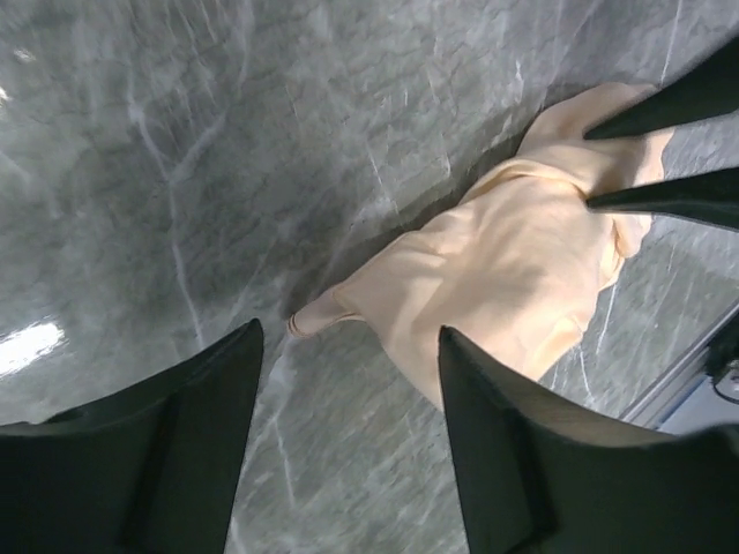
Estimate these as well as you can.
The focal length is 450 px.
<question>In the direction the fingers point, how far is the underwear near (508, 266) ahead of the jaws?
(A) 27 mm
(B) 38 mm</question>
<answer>(B) 38 mm</answer>
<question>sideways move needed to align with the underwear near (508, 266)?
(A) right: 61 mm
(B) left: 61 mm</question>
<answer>(A) right: 61 mm</answer>
